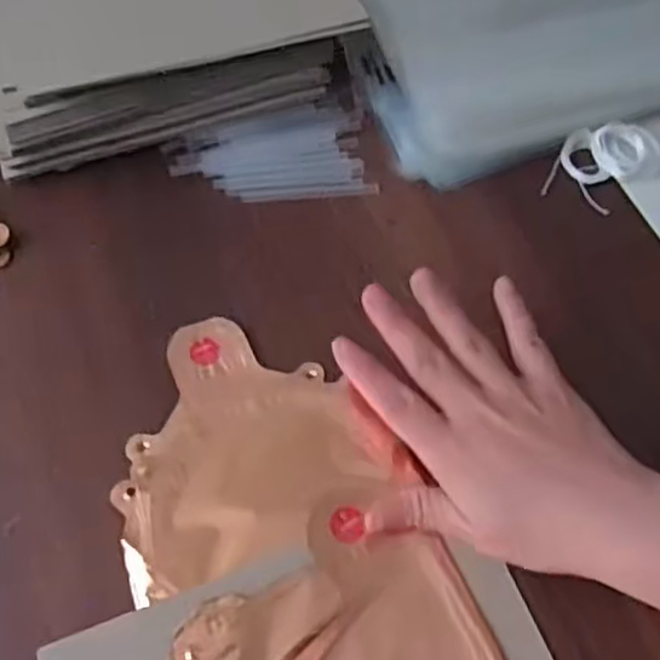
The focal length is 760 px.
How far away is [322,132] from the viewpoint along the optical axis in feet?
1.499

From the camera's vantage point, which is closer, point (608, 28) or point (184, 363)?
point (184, 363)

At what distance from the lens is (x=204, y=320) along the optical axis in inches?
15.78

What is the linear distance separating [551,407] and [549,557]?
2.56 inches

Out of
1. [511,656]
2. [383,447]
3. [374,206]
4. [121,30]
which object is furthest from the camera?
[121,30]

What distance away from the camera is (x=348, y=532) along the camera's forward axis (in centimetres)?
34.4

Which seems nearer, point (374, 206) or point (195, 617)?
point (195, 617)

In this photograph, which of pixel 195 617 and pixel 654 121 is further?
pixel 654 121

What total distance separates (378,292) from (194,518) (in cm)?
13.1

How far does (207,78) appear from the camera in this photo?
0.459m

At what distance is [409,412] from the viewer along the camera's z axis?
0.337m

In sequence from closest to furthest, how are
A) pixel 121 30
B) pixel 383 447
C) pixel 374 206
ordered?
1. pixel 383 447
2. pixel 374 206
3. pixel 121 30

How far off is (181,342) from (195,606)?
0.129 m

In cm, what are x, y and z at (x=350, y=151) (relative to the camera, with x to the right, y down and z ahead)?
(1.3, -10.8, 45.5)

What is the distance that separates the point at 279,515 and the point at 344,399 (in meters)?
0.064

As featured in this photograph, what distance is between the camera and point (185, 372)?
38.7 cm

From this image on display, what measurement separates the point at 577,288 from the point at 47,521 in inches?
11.30

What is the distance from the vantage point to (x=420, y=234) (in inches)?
16.77

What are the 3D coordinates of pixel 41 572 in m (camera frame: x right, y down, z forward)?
(-0.123, 0.103, 0.340)

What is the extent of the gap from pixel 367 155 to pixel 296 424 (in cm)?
17.5

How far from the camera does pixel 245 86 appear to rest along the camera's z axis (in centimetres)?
46.4

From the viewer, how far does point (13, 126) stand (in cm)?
41.8

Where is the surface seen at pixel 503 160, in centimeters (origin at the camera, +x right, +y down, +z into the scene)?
(10.4, -10.1, 44.6)
